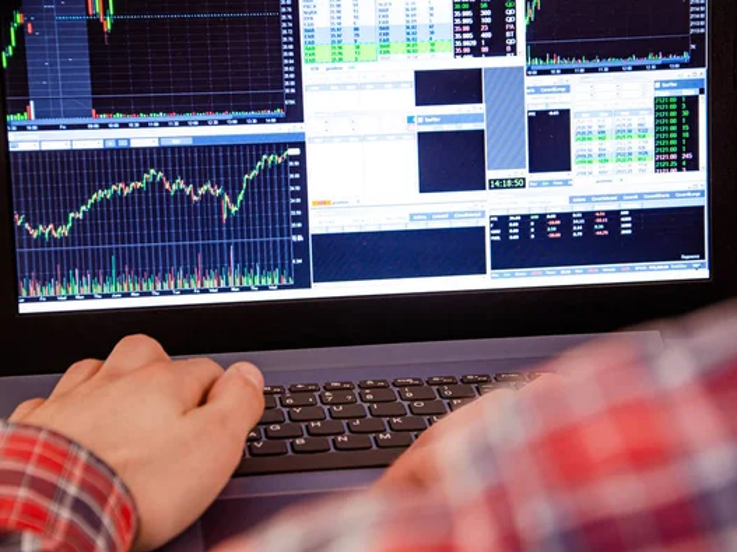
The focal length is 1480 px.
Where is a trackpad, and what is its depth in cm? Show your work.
Position in the image: (245, 514)
Edge pixels: (202, 530), (326, 494)
Span in the image = √((326 - 202)² + (530 - 494)²) = 129 px
Physical span ≈ 5.4 cm
Distance = focal length · physical span / span in the image = 1480 · 5.4 / 129 = 62.0 cm
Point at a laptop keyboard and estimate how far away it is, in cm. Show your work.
Position in the image: (355, 419)
Edge pixels: (246, 447), (537, 375)
Span in the image = √((537 - 246)² + (447 - 375)²) = 300 px
Physical span ≈ 14.0 cm
Distance = focal length · physical span / span in the image = 1480 · 14.0 / 300 = 69.1 cm
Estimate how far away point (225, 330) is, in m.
0.778
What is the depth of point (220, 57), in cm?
76.1
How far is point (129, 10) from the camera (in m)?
0.749
